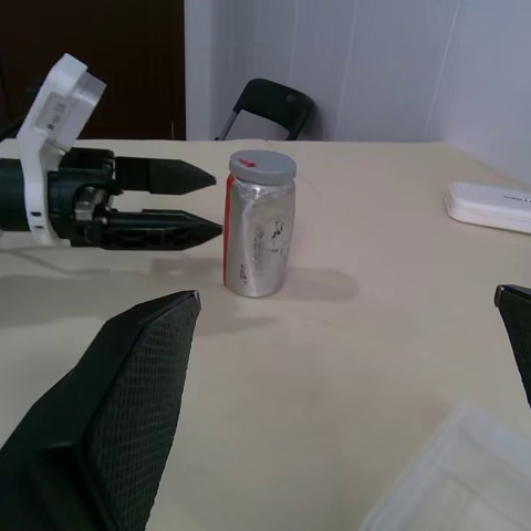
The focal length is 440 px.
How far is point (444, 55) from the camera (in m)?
0.858
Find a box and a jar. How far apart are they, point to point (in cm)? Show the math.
Box: at (467, 475), depth: about 23.3 cm
Jar: at (259, 233), depth: about 31.2 cm
Offset across the image: about 18.3 cm
Depth offset = 31.2 - 23.3 = 7.9 cm
Distance = sqrt(offset across the image^2 + depth offset^2) = sqrt(18.3^2 + 7.9^2) = 19.9 cm
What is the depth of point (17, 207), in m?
0.258
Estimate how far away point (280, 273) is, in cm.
34.5
